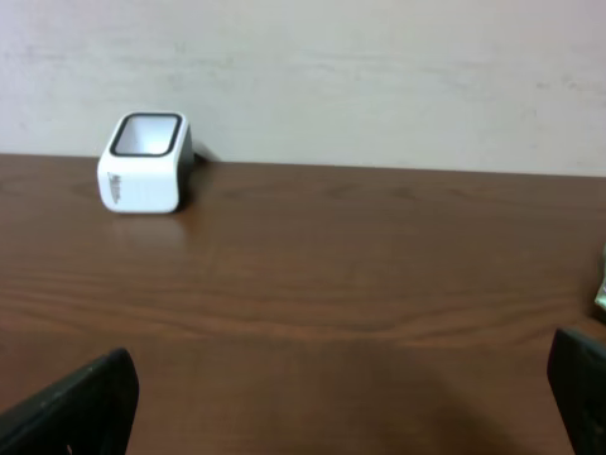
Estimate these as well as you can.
I want to know how far the spot at x=296, y=355 is from the spot at x=357, y=436.
1: 2.7 cm
2: 4.5 cm
3: 7.6 cm
Answer: 3: 7.6 cm
I'd like to know the distance between the spot at x=409, y=114 and the spot at x=524, y=29.
1: 17.0 cm
2: 34.4 cm
3: 4.2 cm
4: 8.4 cm
Answer: 1: 17.0 cm
What distance is the spot at x=296, y=355 from the camera at?
1: 62.3 cm
2: 125.6 cm
3: 15.3 cm
4: 30.9 cm
Answer: 4: 30.9 cm
Figure out whether the spot at x=524, y=29 or the spot at x=582, y=345 is nearer the camera.
1: the spot at x=524, y=29
2: the spot at x=582, y=345
Answer: 2: the spot at x=582, y=345
Please tell me the depth of the spot at x=357, y=436 as seen from the camera.
1: 25.3 cm
2: 37.9 cm
3: 56.7 cm
4: 84.9 cm
Answer: 1: 25.3 cm
